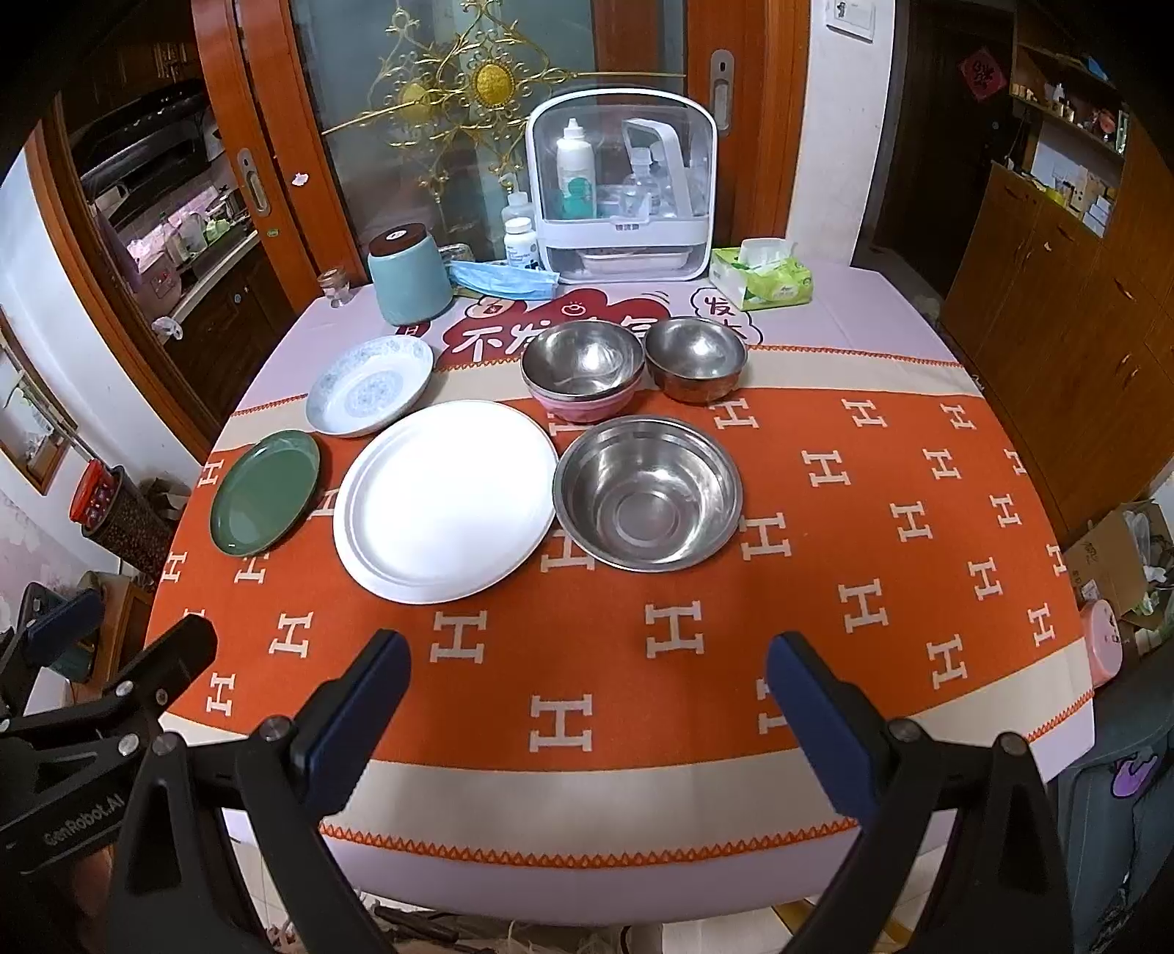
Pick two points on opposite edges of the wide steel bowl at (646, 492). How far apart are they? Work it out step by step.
Physical size ≈ 15.0 cm
Edge pixels: (553, 493), (742, 493)
Size in the image = 742 − 553 = 189 px
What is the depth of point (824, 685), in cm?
8.3
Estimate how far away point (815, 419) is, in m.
0.45
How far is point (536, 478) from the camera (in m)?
0.40
